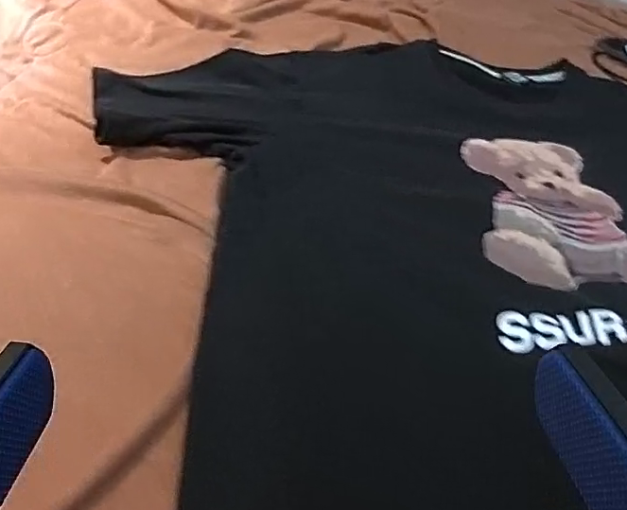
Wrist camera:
[INFO] the surface at (386, 92) range from camera: 58 cm
[INFO] the surface at (474, 96) camera range: 60 cm
[INFO] the surface at (9, 396) distance to camera: 9 cm
